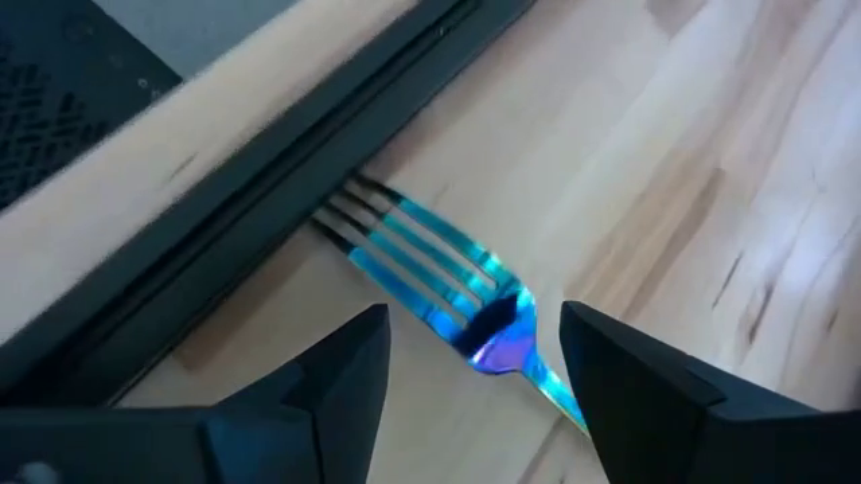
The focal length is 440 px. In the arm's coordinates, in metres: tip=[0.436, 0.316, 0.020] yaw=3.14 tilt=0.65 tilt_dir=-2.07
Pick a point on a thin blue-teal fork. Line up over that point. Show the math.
Thin blue-teal fork: at (444, 284)
Spot straight below the gripper: (475, 323)
Offset right in the picture ≈ -0.008 m
Offset up in the picture ≈ 0.009 m
Picture right, in the arm's axes = (cos(yaw), sin(yaw)) = (cos(3.14), sin(3.14)) = (-1.000, 0.002)
Picture up, in the arm's axes = (-sin(yaw), cos(yaw)) = (-0.002, -1.000)
Move = offset right * picture right + offset up * picture up = -0.008 * (-1.000, 0.002) + 0.009 * (-0.002, -1.000) = (0.008, -0.009) m
New position = tip + move = (0.436, 0.316) + (0.008, -0.009) = (0.444, 0.307) m
Length of the move = sqrt(0.008^2 + (-0.009)^2) = 0.012 m
Lined up before moving (within 0.02 m)? 0.012 < 0.02, so yes
